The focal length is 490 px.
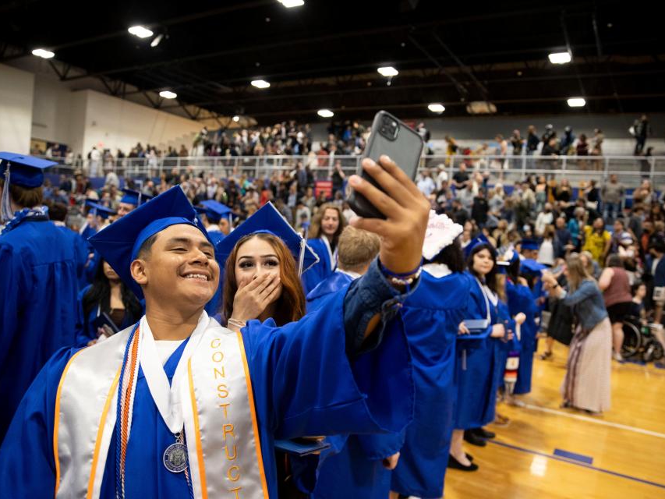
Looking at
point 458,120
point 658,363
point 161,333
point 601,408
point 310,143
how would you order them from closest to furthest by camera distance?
point 161,333 → point 601,408 → point 658,363 → point 310,143 → point 458,120

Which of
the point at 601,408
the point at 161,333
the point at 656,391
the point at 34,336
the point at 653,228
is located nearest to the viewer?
the point at 161,333

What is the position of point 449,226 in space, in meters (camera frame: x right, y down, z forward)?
(0.79, -0.16, 3.31)

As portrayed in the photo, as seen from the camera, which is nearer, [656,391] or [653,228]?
[656,391]

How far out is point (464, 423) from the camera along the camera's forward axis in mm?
3946

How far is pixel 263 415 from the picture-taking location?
118 cm

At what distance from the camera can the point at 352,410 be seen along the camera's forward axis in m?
1.05

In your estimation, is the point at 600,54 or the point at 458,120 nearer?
the point at 600,54

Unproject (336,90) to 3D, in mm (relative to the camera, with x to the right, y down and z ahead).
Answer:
(184, -7153, 22284)

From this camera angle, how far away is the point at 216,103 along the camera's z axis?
26.4m

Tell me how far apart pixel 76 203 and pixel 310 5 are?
9.91 metres

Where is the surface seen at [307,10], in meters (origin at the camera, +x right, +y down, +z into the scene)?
(-0.74, -7.11, 14.74)

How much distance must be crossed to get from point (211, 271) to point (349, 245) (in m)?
1.30

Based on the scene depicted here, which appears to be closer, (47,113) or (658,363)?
(658,363)

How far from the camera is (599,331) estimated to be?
5.49 metres

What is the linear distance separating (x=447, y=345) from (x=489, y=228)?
8.07 metres

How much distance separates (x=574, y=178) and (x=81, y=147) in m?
22.7

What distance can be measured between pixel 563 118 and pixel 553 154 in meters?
8.58

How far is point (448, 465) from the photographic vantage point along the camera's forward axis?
13.5 feet

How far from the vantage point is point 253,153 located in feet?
65.6

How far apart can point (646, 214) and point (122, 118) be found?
81.3ft

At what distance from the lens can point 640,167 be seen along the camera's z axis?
12.9 metres

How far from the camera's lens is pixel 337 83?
2194 cm
